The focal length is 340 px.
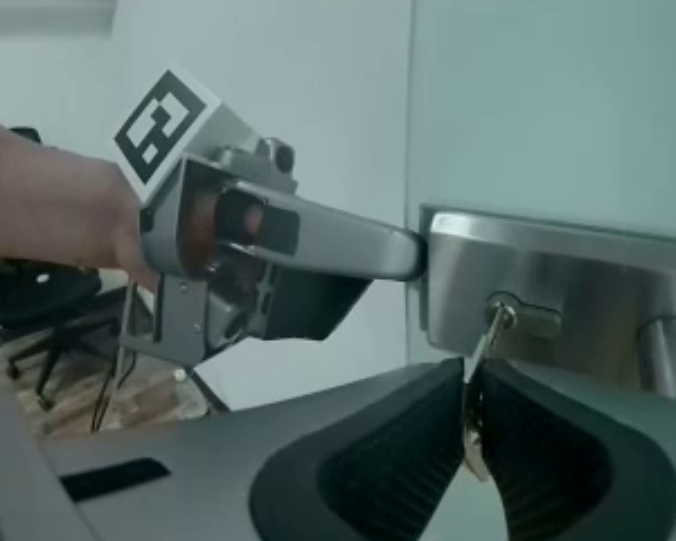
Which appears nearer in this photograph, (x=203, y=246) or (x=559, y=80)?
(x=559, y=80)

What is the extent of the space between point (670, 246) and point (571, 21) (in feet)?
0.355

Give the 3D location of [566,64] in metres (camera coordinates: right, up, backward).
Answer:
(0.090, 0.084, -0.100)

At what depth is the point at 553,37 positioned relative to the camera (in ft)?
0.325

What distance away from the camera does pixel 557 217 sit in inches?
5.09

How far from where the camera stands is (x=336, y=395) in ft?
0.296

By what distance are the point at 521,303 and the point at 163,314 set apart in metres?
0.167

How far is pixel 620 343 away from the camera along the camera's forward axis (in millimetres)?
118

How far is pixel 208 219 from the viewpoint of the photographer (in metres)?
0.151

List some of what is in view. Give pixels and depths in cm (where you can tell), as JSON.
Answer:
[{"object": "steel lock plate", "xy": [645, 300], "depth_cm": 10.6}, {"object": "small metal key", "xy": [481, 368]}]

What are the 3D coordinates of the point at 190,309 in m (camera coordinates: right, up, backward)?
(-0.067, -0.019, -0.166)

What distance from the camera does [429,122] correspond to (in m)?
0.154

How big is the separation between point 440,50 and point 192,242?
0.462 feet

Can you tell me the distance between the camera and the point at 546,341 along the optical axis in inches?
5.54

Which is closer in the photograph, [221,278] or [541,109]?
[541,109]

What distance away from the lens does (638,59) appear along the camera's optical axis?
7.9cm
